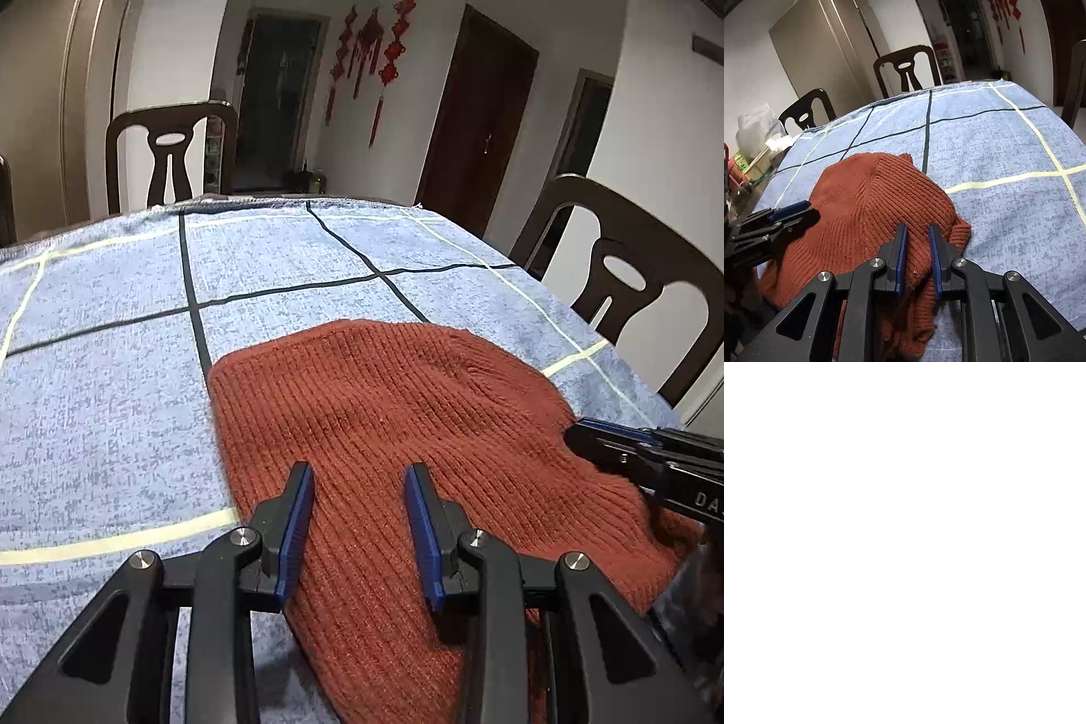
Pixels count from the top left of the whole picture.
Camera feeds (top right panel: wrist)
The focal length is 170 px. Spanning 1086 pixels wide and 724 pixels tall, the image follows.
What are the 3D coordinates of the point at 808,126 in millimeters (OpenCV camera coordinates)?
(-553, -307, 828)

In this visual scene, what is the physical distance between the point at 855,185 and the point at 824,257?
0.078 m

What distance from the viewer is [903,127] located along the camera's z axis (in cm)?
30.1

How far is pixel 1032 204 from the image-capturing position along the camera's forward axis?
0.115 meters

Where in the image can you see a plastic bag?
(756, 125)

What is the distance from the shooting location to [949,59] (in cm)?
238.3

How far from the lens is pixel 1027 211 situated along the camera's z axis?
0.113 metres

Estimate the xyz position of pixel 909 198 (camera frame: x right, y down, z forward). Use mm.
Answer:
(4, 13, 134)

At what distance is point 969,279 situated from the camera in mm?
62

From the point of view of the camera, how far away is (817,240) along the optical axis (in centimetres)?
13.7

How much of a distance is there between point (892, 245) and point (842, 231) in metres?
0.059

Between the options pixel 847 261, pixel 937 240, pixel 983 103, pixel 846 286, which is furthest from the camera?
pixel 983 103

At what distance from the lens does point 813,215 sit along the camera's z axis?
0.159m

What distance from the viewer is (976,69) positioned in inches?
103.90

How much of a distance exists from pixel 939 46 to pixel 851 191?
321.0cm

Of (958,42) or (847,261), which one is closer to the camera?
(847,261)

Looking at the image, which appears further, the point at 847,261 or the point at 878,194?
the point at 878,194

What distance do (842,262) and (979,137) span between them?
202mm
